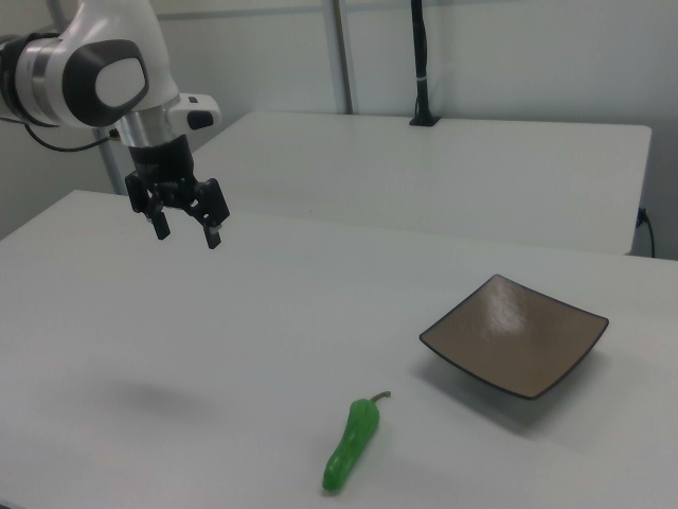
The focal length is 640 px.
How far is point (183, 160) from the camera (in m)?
0.843
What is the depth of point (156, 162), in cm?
82.3
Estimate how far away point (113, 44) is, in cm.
70.6
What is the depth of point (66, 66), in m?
0.668
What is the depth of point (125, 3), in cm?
71.9
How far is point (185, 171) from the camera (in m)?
0.850
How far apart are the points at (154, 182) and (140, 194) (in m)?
0.086
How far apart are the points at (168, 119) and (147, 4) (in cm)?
13.3
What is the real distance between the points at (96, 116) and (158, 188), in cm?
19.2
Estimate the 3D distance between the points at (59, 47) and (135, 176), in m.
0.244
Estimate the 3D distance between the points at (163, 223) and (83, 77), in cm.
30.6
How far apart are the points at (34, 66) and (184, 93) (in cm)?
20.2
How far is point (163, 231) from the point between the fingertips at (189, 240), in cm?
4.4
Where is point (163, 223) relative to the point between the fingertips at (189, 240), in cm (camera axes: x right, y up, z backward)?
-4.0, 2.5, -1.0
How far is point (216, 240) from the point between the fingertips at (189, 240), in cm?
5.8
